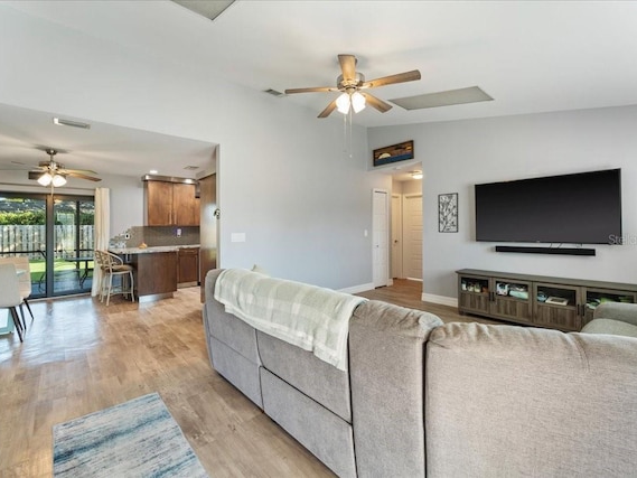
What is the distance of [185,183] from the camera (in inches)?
278

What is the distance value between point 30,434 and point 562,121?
6071 mm

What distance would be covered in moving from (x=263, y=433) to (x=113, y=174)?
6.45 metres

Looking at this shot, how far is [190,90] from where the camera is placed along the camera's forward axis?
3.81m

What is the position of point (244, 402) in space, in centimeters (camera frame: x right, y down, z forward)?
(-55, 121, 221)

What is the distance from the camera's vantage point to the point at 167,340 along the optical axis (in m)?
3.40

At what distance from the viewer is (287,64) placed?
353cm

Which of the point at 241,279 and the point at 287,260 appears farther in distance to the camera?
the point at 287,260

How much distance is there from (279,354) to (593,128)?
462 cm

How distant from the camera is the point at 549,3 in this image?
2.27 metres

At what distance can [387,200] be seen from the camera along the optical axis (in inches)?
266

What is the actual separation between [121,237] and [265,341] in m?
6.09

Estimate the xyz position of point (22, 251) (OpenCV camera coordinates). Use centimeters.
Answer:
(-551, 23, 540)

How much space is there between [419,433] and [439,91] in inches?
157

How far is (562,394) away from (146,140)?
4508 millimetres

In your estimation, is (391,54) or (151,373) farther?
(391,54)

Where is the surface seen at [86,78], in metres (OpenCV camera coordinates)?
(-2.44, -1.68, 3.07)

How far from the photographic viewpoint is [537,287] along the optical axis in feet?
13.1

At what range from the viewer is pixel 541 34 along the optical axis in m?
2.58

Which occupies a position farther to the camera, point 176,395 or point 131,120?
point 131,120

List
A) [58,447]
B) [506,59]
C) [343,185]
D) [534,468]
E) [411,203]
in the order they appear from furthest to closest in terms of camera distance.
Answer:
[411,203] > [343,185] > [506,59] > [58,447] > [534,468]

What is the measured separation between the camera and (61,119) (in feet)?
10.0

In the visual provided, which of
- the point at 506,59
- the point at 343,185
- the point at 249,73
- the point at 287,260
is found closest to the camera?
the point at 506,59
